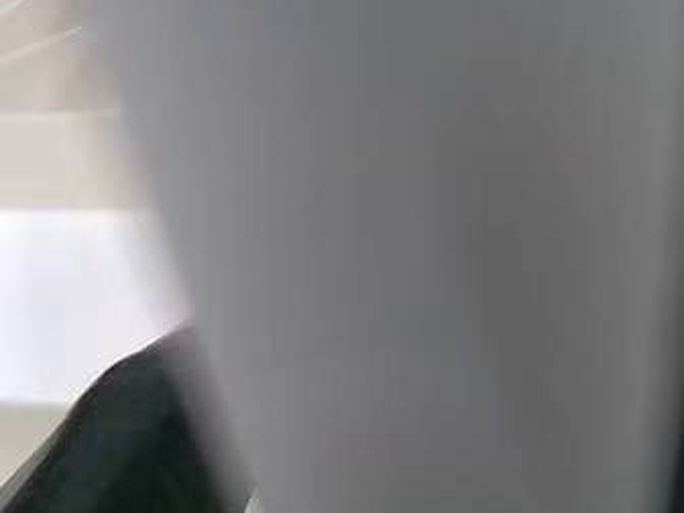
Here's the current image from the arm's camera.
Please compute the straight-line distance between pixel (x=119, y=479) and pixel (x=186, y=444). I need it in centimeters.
0.7 cm
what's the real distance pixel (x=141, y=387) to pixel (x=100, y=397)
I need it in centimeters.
0.7 cm
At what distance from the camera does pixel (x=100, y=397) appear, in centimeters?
7.7 cm
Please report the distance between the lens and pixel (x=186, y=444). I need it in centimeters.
7.3 cm
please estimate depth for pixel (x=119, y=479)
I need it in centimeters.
6.7 cm
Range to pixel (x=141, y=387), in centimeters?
7.1 cm
